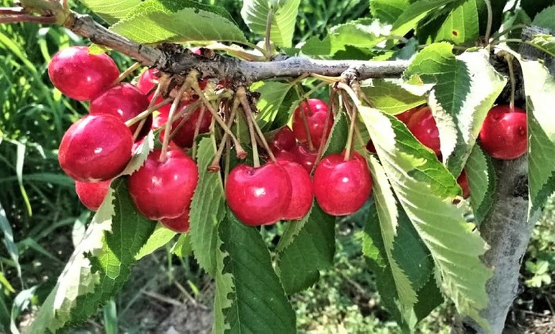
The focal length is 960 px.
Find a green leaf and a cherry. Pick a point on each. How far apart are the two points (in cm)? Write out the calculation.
Green leaf: at (433, 211), depth ≈ 32.0 cm
Cherry: at (96, 148), depth ≈ 32.0 cm
Offset in the image plane ≈ 11.4 cm
Depth offset = 32.0 − 32.0 = 0.0 cm
Total distance = √(offset in the image plane² + depth offset²) = √(11.4² + 0.0²) = 11.4 cm
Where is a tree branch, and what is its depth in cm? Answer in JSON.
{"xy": [227, 63], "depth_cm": 35.0}
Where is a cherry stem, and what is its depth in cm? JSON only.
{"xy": [172, 111], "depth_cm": 33.4}
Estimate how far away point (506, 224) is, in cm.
43.1
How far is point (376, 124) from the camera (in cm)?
33.1
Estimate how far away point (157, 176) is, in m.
0.327
